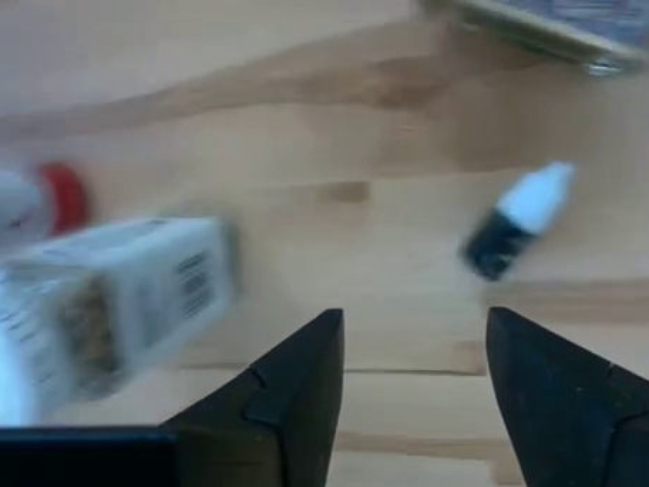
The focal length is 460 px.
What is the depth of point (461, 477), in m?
0.217
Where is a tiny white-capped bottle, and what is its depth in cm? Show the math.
Position in the image: (521, 215)
Edge pixels: (501, 196), (540, 234)
Size in the image = sqrt((540 - 501)^2 + (234 - 196)^2) = 54 px
True size: about 1.9 cm
Depth = focal length * true size / size in the image = 460 * 1.9 / 54 = 16.2 cm
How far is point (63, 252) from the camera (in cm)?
14.6
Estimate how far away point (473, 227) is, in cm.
18.2
